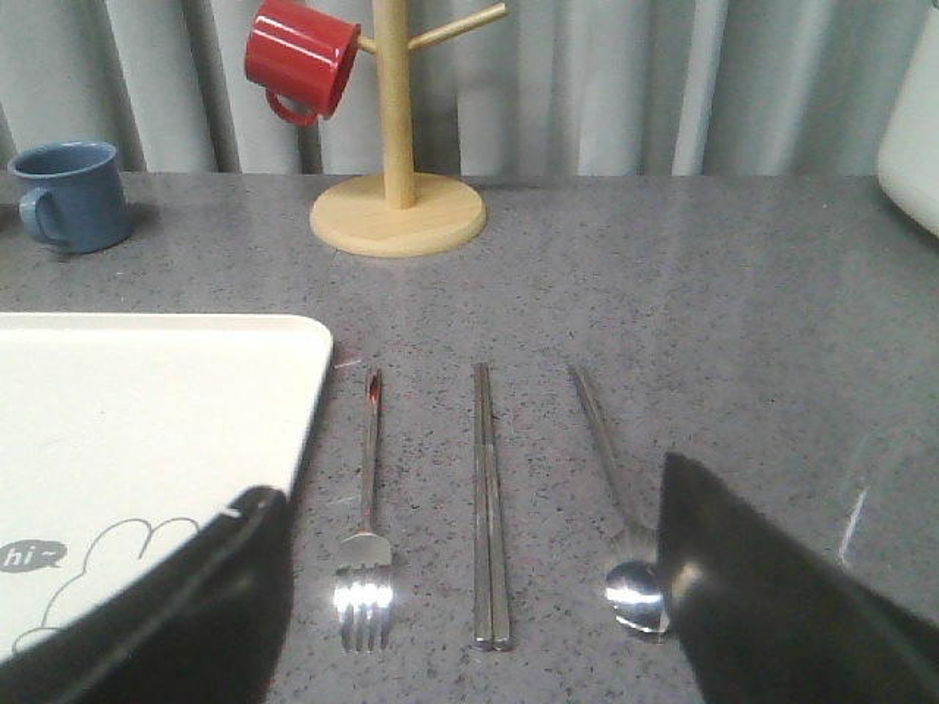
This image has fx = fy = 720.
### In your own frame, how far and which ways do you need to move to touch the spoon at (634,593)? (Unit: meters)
About 0.068 m right, 0.142 m down and 0.155 m forward.

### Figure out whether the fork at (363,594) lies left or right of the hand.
Looks like left.

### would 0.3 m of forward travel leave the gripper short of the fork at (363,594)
No

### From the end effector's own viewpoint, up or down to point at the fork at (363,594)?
Shift down.

